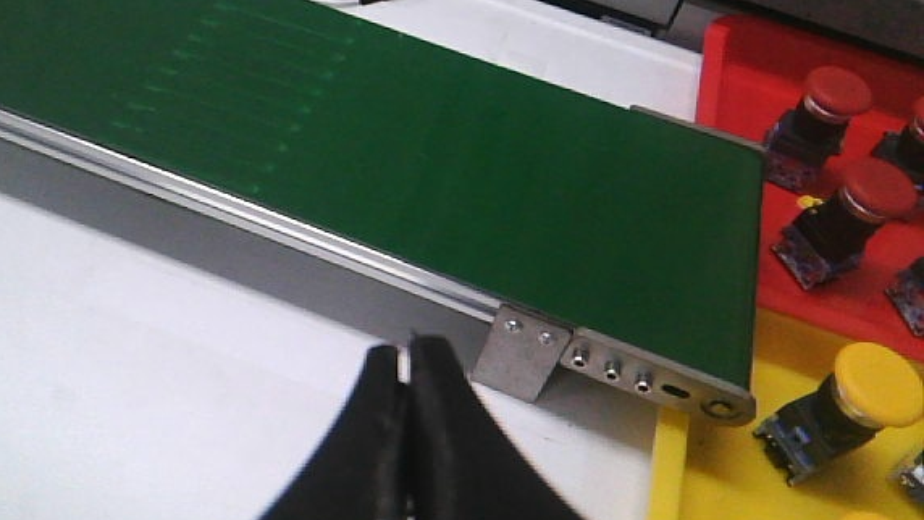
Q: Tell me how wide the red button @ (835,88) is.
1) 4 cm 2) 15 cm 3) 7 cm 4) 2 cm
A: 1)
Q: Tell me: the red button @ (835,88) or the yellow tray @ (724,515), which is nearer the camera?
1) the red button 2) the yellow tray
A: 2)
